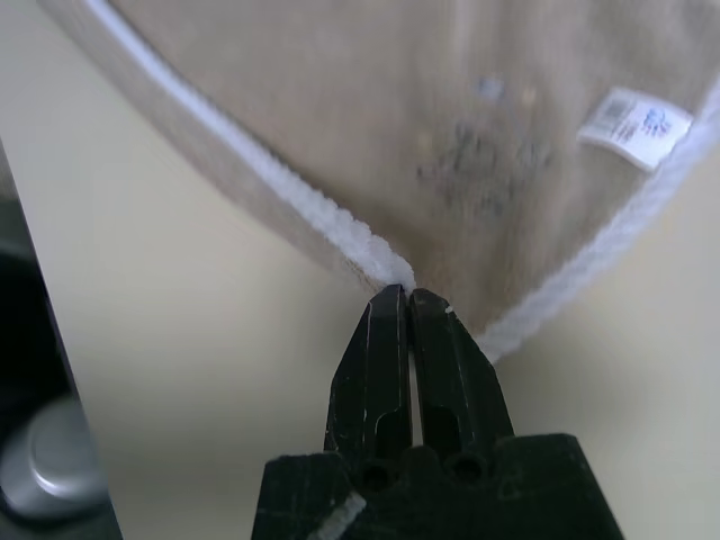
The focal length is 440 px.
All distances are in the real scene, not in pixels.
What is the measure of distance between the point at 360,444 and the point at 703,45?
0.646 feet

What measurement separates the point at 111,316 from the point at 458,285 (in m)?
0.147

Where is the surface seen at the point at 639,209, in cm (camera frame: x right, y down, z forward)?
(9.9, -2.1, 15.2)

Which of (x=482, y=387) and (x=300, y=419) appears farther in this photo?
(x=300, y=419)

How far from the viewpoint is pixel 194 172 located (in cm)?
20.2

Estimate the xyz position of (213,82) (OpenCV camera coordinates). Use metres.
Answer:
(-0.064, -0.085, 0.200)

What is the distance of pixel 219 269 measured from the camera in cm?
18.8

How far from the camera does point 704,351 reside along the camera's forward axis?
0.146 m

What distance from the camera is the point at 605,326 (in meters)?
0.154

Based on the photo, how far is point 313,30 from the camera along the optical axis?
19.6 centimetres

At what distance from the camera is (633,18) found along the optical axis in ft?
0.565

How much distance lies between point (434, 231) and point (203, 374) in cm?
10.7

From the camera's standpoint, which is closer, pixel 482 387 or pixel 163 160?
pixel 482 387

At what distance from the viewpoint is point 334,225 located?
0.163 meters

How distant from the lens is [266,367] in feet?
0.565

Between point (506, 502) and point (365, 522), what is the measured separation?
0.019m
